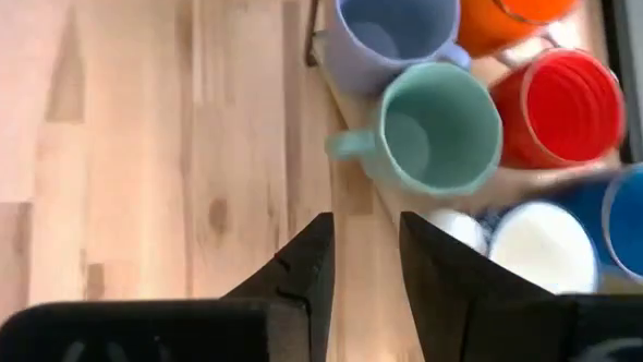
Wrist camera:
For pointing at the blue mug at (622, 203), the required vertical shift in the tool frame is down.
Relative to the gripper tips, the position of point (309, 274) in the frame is lower.
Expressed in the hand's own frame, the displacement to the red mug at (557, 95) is 6 in to the right, 0 in up and 7 in forward.
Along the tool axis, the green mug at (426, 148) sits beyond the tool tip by 7 in.
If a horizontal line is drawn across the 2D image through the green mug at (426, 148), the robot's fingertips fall below it.
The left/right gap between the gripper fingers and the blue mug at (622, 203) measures 9 in to the right.
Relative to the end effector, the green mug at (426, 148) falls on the right.
